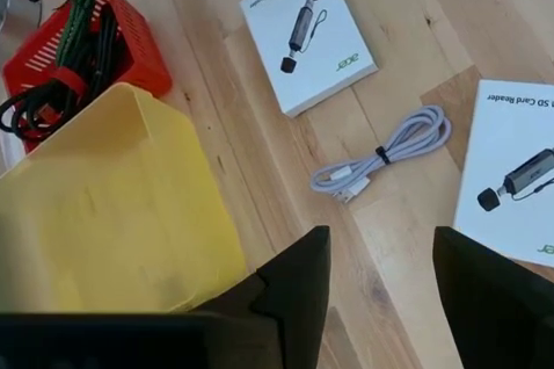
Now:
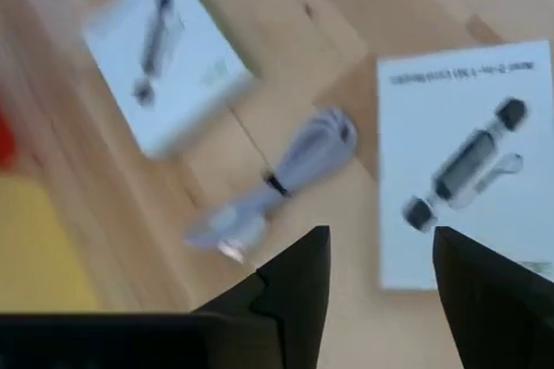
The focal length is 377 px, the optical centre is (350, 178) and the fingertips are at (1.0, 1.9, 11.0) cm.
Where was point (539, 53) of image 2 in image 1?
out of view
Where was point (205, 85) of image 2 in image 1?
[338, 66]
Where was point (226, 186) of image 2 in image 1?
[339, 146]
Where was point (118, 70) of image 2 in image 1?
[269, 39]
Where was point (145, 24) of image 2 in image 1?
[298, 11]
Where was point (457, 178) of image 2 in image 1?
[522, 180]
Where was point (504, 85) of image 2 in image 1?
out of view
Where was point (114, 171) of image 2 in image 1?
[249, 115]
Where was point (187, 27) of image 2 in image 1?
[328, 16]
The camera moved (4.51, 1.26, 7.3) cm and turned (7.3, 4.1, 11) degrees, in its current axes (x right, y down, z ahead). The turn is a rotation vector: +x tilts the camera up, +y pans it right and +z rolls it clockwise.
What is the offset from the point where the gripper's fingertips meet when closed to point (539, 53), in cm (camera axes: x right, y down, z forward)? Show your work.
Match in image 1: out of view, so can't triangulate
Depth ≈ 17.5 cm
Right of the camera ≈ 8.9 cm
Down from the camera ≈ -5.9 cm
Offset = (right, down, depth) - fingertips = (8.9, -5.9, 17.5) - (1.0, 1.9, 11.0) = (7.9, -7.8, 6.5) cm
Between the fingers? no
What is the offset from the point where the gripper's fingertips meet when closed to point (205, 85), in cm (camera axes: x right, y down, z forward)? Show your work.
Match in image 1: (338, 66)
Lens distortion: small
With the camera's turn undone = (338, 66) rotated by (-7.3, -4.1, -11) degrees = (296, 123)
Shift in x = 296 - 205 = 91 px
Pixels from centre = 296 - 350 = -54 px
Depth = (focal length × move right - pixels from centre × move ahead) / shift = (377 × 4.51 - (-54) × 7.3) / 91 = (1700.27 - (-394.2)) / 91 = 2094.47 / 91 = 23.0 cm
Right of the camera = (x - centre x) × depth / focal length = (205 - 350) × 23.0 / 377 = -8.8 cm
Down from the camera = (y - centre y) × depth / focal length = (85 - 178) × 23.0 / 377 = -5.7 cm
Offset = (right, down, depth) - fingertips = (-8.8, -5.7, 23.0) - (1.0, 1.9, 11.0) = (-9.8, -7.6, 12.0) cm
Between the fingers? no
